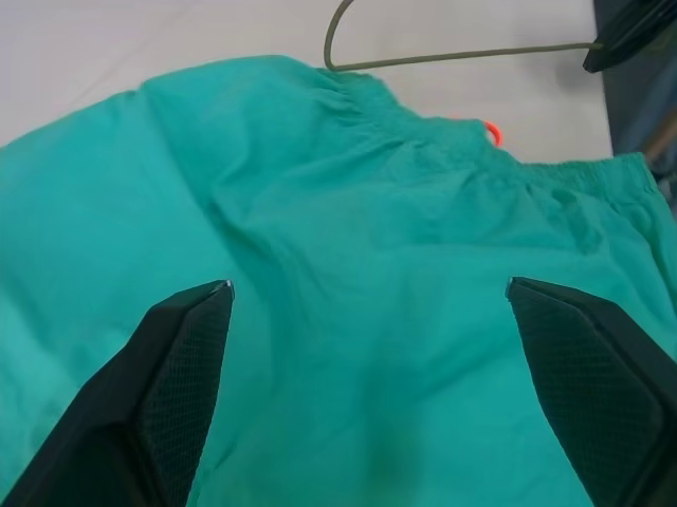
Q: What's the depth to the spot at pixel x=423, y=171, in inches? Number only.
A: 9.4
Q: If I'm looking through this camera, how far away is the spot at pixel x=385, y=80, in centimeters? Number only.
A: 33.4
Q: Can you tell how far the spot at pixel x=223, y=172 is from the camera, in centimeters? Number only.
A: 23.2
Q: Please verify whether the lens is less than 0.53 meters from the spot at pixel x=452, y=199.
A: Yes
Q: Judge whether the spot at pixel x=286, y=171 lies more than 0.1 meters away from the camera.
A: Yes
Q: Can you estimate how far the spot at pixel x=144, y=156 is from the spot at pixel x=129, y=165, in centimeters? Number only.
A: 0.9
